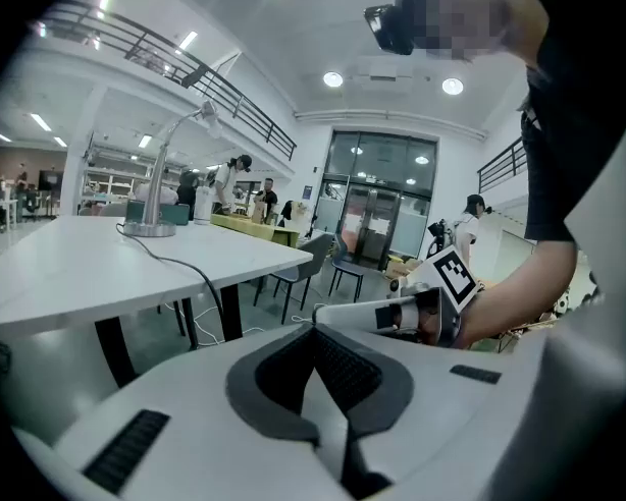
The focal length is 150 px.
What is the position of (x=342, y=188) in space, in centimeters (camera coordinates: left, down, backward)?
(-93.8, -199.4, -474.6)

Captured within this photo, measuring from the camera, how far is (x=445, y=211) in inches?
137.79

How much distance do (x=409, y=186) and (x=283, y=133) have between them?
4.247 meters

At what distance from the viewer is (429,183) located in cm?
376.6

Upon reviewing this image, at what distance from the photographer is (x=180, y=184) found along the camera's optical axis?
1.105 m

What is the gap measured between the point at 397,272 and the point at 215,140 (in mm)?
5317

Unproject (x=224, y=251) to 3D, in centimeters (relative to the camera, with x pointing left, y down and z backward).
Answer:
(20.3, 0.1, -32.8)

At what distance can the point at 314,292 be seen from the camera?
6.567 feet

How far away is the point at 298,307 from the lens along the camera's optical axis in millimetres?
1559

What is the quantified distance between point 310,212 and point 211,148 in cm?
333.8

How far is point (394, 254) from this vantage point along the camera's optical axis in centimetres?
432.2

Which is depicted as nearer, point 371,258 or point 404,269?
point 404,269

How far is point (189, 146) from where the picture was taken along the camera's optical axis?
2911 millimetres

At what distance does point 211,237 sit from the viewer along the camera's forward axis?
1.430ft

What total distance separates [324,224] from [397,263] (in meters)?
2.533

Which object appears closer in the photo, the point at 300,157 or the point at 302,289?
the point at 302,289

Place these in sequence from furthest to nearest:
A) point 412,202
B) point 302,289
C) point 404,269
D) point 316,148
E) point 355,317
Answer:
point 316,148 → point 412,202 → point 404,269 → point 302,289 → point 355,317

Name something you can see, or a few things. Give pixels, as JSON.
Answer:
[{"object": "dark cord", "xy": [204, 276]}, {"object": "grey chair", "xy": [315, 256]}, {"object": "lamp", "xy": [156, 185]}, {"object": "white table", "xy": [79, 269]}]
